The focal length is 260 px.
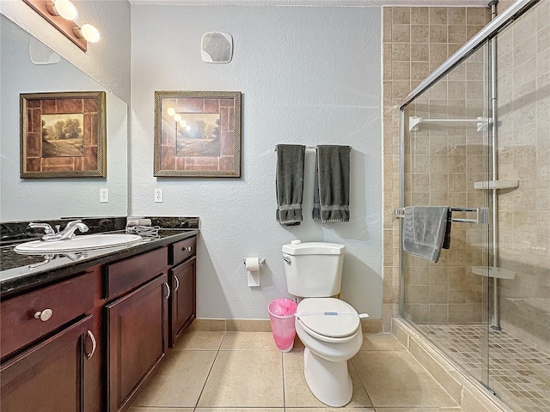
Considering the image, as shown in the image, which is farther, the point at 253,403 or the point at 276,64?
the point at 276,64

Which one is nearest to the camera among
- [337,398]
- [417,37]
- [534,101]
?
[337,398]

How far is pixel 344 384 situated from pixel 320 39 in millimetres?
2240

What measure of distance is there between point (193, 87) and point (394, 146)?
5.21ft

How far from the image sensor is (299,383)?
1.39 metres

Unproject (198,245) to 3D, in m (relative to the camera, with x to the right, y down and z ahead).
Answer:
(-0.59, 0.30, 1.97)

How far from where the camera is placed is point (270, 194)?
1966 mm

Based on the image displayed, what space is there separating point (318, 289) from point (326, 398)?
62cm

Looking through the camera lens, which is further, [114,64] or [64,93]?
[114,64]

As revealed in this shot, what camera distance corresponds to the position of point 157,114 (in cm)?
195

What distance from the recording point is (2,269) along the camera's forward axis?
0.68 meters

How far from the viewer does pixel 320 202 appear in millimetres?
1874

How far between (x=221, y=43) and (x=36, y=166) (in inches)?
57.5

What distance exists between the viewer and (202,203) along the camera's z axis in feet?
6.46

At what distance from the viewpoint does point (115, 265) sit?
99 cm

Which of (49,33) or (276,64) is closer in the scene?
(49,33)

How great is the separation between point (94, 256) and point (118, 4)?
1.93 meters

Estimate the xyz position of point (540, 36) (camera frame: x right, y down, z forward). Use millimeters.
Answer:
(1488, -952, 1447)

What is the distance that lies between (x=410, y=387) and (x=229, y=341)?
1131 millimetres

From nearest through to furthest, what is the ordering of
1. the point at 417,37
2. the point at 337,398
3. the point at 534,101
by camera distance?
the point at 337,398 → the point at 534,101 → the point at 417,37

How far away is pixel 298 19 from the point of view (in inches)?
76.5

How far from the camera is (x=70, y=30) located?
145 cm

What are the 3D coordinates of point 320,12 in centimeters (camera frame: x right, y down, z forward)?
(35, -146, 194)
